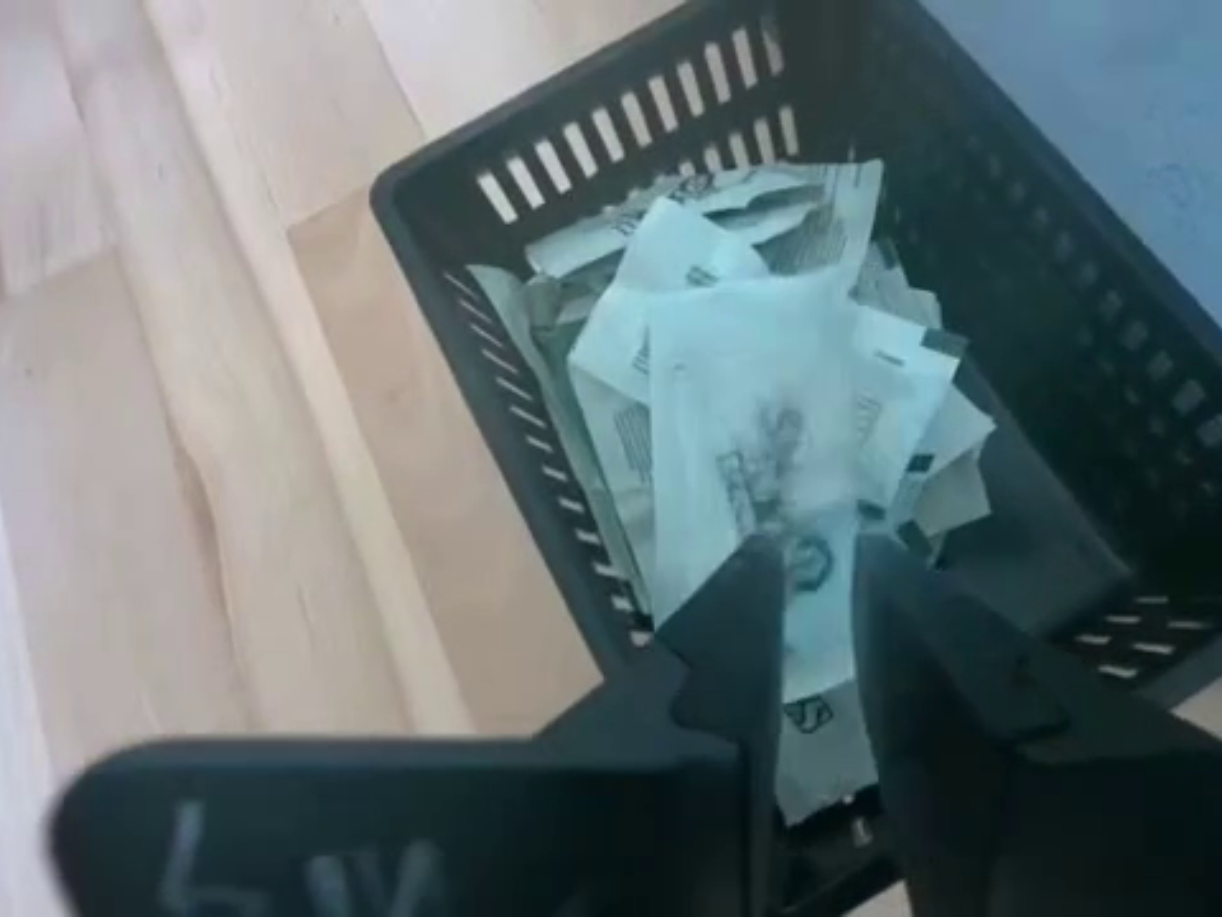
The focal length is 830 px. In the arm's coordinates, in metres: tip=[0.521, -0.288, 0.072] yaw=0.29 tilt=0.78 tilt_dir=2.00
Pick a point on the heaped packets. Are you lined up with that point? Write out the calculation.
Heaped packets: pixel (749, 421)
Where the gripper would land if it went straight down: (817, 620)
Gap right in the picture: about -0.009 m
Gap up in the picture: about 0.031 m
Picture right, in the arm's axes = (cos(yaw), sin(yaw)) = (cos(0.29), sin(0.29)) = (0.958, 0.286)
Picture up, in the arm's axes = (-sin(yaw), cos(yaw)) = (-0.286, 0.958)
Move = gap right * picture right + gap up * picture up = -0.009 * (0.958, 0.286) + 0.031 * (-0.286, 0.958) = (-0.017, 0.027) m
New position = tip + move = (0.521, -0.288) + (-0.017, 0.027) = (0.504, -0.261) m
Distance to move = sqrt((-0.017)^2 + 0.027^2) = 0.032 m
Lined up (within 0.02 m)? 0.032 >= 0.02, so no
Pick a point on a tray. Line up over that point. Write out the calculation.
Tray: pixel (1146, 380)
Where the gripper would land if it went straight down: (817, 620)
Gap right in the picture: about 0.060 m
Gap up in the picture: about 0.043 m
Picture right, in the arm's axes = (cos(yaw), sin(yaw)) = (cos(0.29), sin(0.29)) = (0.958, 0.286)
Picture up, in the arm's axes = (-sin(yaw), cos(yaw)) = (-0.286, 0.958)
Move = gap right * picture right + gap up * picture up = 0.060 * (0.958, 0.286) + 0.043 * (-0.286, 0.958) = (0.045, 0.058) m
New position = tip + move = (0.521, -0.288) + (0.045, 0.058) = (0.566, -0.230) m
Distance to move = sqrt(0.045^2 + 0.058^2) = 0.073 m
Lined up already (within 0.02 m)? 0.073 >= 0.02, so no
